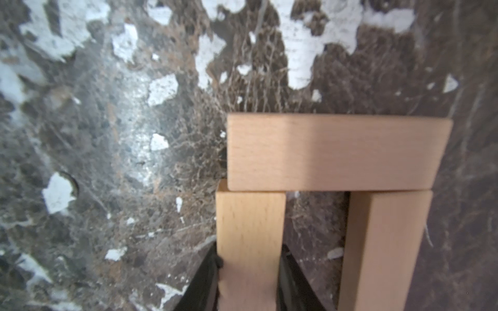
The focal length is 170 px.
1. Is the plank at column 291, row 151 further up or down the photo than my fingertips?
up
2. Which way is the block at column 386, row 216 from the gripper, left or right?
right
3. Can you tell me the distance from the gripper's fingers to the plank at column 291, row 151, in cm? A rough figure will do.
6
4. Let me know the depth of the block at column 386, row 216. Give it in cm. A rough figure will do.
8
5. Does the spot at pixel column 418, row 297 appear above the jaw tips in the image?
no
